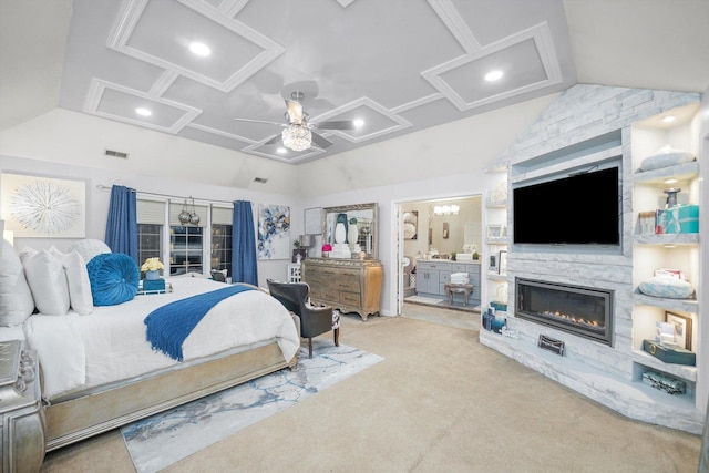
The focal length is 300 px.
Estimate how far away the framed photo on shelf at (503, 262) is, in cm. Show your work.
Opposite edges: (503, 250), (502, 275)
Physical size ≈ 34.4 cm
Size in pixels = √((503 − 502)² + (275 − 250)²) = 25 px
Distance from the camera = focal length × physical size ÷ size in pixels = 300 × 34.4 ÷ 25 = 412.8 cm
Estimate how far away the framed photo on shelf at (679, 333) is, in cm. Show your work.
Opposite edges: (665, 311), (691, 350)
Physical size ≈ 37.7 cm
Size in pixels = √((691 − 665)² + (350 − 311)²) = 47 px
Distance from the camera = focal length × physical size ÷ size in pixels = 300 × 37.7 ÷ 47 = 240.6 cm
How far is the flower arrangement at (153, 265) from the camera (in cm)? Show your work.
Opposite edges: (140, 267), (164, 264)
Physical size ≈ 25.8 cm
Size in pixels = √((164 − 140)² + (267 − 264)²) = 24 px
Distance from the camera = focal length × physical size ÷ size in pixels = 300 × 25.8 ÷ 24 = 322.5 cm
